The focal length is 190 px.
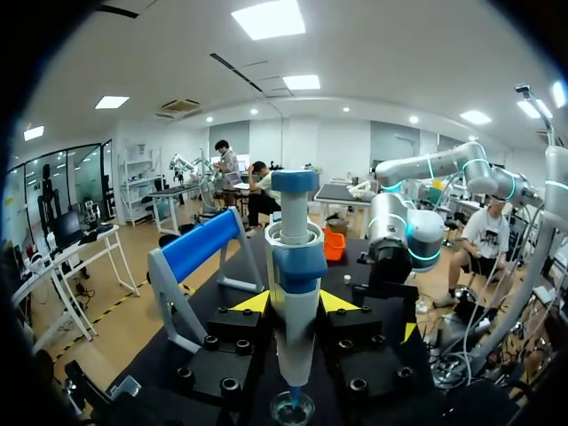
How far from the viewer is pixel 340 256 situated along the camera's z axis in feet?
2.489

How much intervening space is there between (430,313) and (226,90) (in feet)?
14.721

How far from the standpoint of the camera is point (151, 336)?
965 mm

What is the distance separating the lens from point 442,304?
126.7cm

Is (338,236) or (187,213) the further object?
(187,213)

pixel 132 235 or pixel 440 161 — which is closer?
pixel 440 161

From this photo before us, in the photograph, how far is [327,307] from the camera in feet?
0.272

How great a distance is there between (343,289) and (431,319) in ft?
4.414

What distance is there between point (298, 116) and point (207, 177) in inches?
133.97

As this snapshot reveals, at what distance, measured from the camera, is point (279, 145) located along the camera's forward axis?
543.0cm

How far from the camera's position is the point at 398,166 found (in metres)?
0.644

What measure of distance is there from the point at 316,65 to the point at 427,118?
3.106m

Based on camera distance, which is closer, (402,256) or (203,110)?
(402,256)

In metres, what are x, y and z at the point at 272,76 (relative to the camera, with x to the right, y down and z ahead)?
(-0.339, -2.406, 2.417)

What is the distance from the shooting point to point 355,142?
16.084 feet

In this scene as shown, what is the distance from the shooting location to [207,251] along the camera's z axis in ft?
1.202

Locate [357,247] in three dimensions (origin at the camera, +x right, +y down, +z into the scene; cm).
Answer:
(31.4, 12.2, 88.9)

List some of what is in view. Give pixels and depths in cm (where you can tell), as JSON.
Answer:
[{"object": "upright pipette", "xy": [295, 258], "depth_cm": 7.0}, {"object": "beaker", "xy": [293, 410]}]
